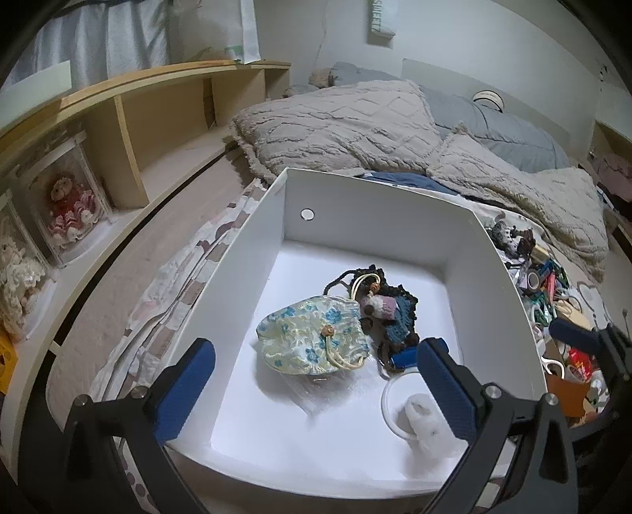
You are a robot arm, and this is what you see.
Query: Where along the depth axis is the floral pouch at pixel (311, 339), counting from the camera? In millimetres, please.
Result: 201
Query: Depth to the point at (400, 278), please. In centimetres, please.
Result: 31.5
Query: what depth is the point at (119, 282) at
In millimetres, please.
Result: 280
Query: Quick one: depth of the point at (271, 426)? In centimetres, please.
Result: 18.0
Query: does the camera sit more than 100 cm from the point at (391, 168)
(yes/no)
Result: no
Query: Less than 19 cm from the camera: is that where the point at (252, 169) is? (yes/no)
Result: no
